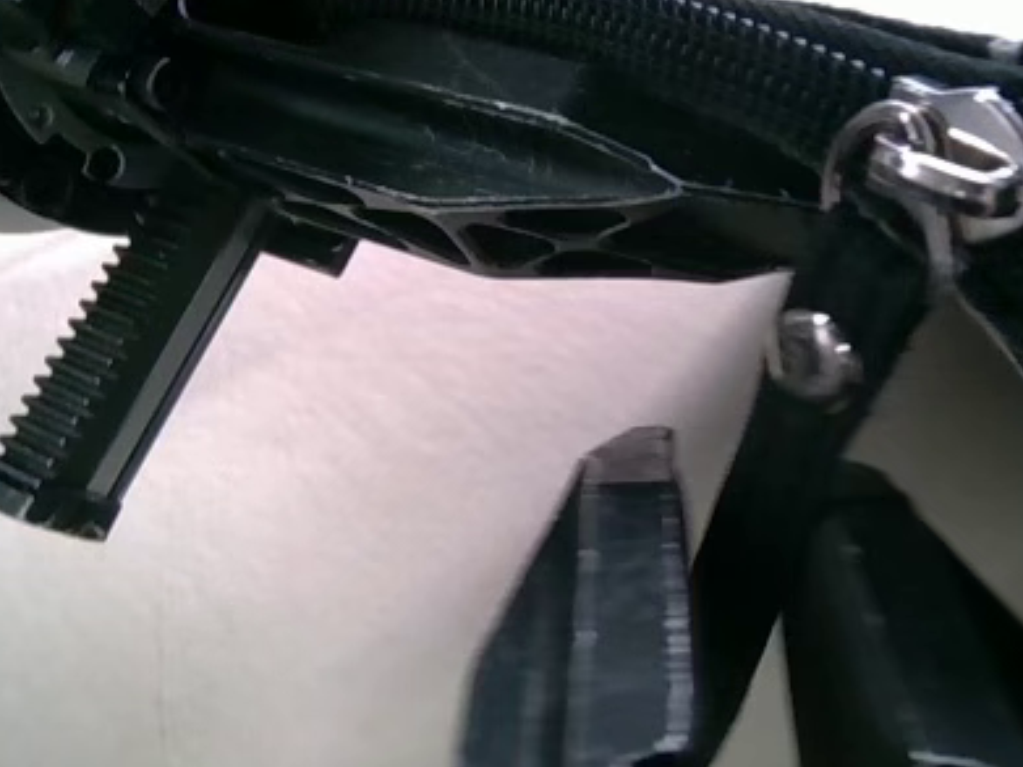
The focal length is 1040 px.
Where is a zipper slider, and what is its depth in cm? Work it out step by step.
Pixel: (951, 155)
Endpoints: (870, 107), (999, 237)
Size in pixels = √((999 - 870)² + (237 - 107)²) = 183 px
Actual size ≈ 1.2 cm
Distance from the camera = focal length × actual size / size in pixels = 1040 × 1.2 / 183 = 6.8 cm
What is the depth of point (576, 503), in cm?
7.9
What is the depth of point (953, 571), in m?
0.073
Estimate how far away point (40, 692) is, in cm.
15.9
